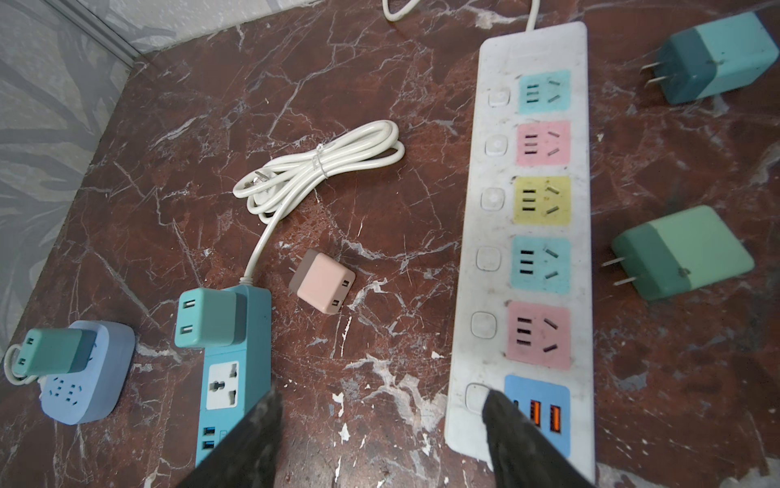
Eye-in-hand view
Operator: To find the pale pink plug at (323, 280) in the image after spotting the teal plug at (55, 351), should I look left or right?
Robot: right
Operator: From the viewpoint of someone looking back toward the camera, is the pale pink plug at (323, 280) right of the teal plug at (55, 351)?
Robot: no
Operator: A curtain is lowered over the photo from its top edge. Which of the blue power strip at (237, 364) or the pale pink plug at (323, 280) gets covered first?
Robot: the pale pink plug
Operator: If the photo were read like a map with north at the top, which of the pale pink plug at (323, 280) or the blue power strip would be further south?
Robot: the blue power strip
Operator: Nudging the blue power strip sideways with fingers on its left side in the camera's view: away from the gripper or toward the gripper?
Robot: toward the gripper
